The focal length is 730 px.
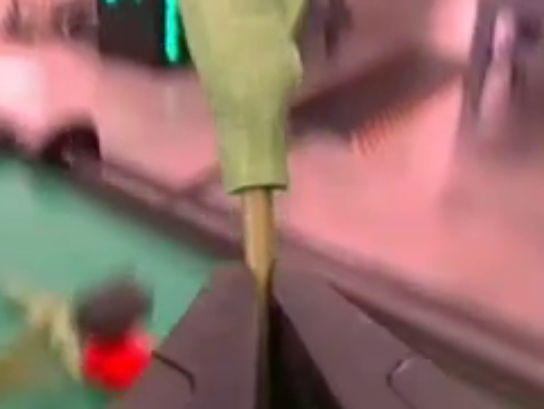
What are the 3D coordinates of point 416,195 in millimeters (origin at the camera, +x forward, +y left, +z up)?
(2560, -474, 33)

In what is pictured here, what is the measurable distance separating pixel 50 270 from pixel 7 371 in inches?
4.63

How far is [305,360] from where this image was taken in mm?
80

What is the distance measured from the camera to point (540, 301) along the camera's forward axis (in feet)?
6.755

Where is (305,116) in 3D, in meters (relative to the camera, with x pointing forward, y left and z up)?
(3.151, -0.132, 0.375)

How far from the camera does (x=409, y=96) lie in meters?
3.431

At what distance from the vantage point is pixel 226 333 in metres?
0.083

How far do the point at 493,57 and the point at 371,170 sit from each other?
2.608ft

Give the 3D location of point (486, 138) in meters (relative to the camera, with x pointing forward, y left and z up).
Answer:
(3.041, -0.836, 0.263)

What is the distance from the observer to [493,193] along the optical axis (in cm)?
261.9

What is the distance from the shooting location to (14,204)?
0.629 m

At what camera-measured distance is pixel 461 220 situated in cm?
243.8

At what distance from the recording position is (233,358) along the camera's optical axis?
0.076m

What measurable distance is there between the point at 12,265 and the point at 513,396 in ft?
1.167

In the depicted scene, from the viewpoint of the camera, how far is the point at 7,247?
22.24 inches
